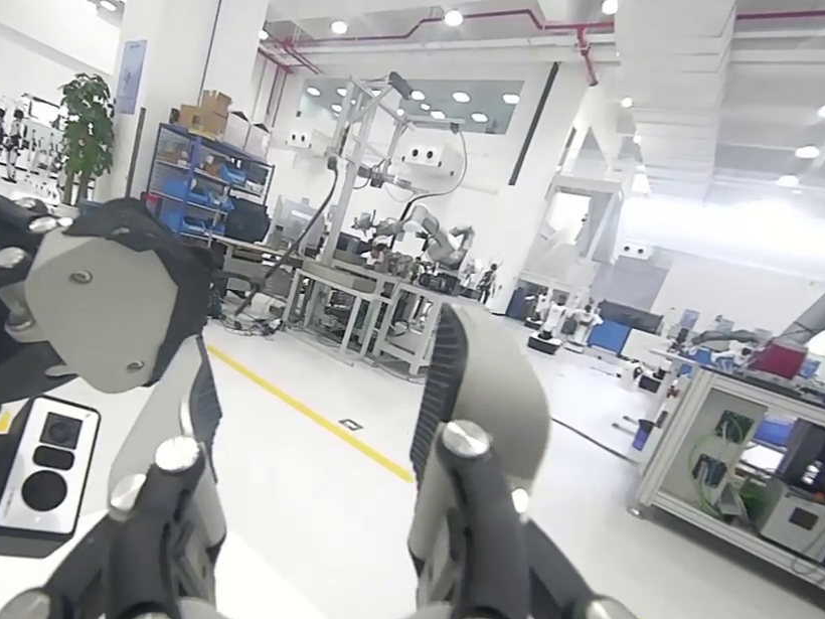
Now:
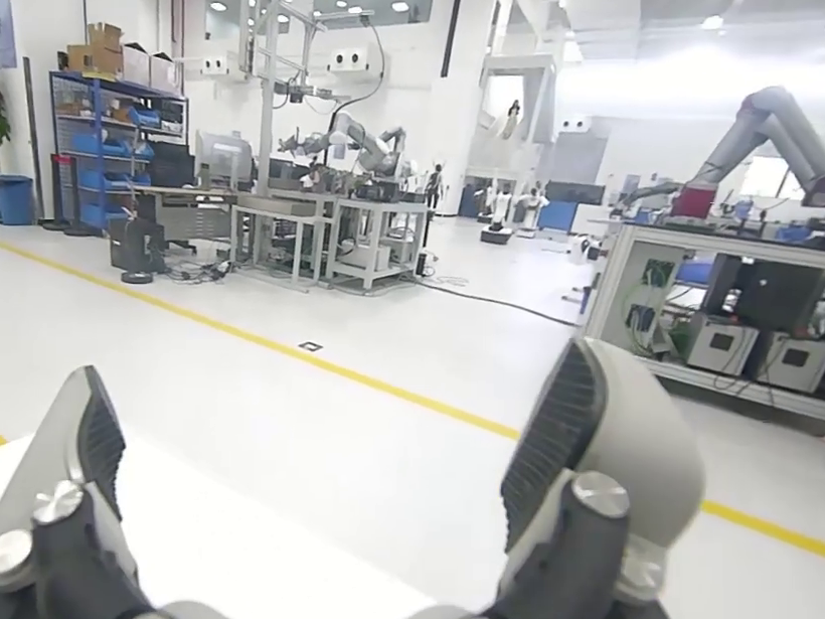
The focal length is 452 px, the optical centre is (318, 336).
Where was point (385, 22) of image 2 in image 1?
[465, 129]
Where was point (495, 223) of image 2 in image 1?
[544, 332]
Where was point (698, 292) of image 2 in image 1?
[773, 454]
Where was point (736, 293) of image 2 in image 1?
[818, 465]
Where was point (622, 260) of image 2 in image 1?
[696, 405]
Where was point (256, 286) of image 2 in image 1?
[302, 349]
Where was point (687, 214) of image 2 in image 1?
[771, 372]
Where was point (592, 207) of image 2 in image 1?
[647, 335]
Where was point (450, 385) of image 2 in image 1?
hidden
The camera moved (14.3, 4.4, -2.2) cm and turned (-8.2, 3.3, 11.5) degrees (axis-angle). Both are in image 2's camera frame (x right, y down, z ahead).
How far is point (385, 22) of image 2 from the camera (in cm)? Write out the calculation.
In image 1: (465, 129)
Lens distortion: small
Without the rotation = (465, 129) rotated by (8.2, -3.3, -11.5) degrees = (394, 24)
Shift in x = 394 - 385 = 9 px, too small to triangulate
Depth ~ 619.0 cm
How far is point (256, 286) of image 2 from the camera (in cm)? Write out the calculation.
In image 1: (302, 349)
Lens distortion: small
Without the rotation = (302, 349) rotated by (8.2, -3.3, -11.5) degrees = (272, 290)
Shift in x = 272 - 256 = 16 px
Pixels from centre = 272 - 318 = -46 px
Depth = (focal length * move right - pixels from centre * move ahead) / shift = (452 * 14.3 - (-46) * (-2.2)) / 16 = (6463.6 - 101.2) / 16 = 6362.4 / 16 = 397.6 cm
